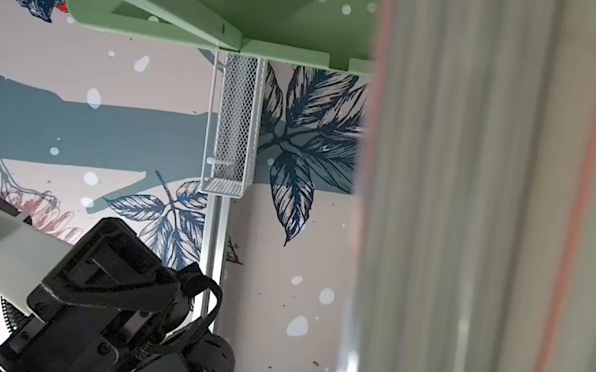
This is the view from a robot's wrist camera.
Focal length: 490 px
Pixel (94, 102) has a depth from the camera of 776 millimetres.
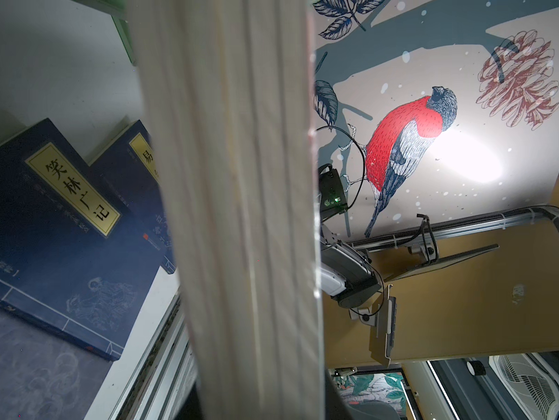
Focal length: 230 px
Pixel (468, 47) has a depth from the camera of 599 millimetres.
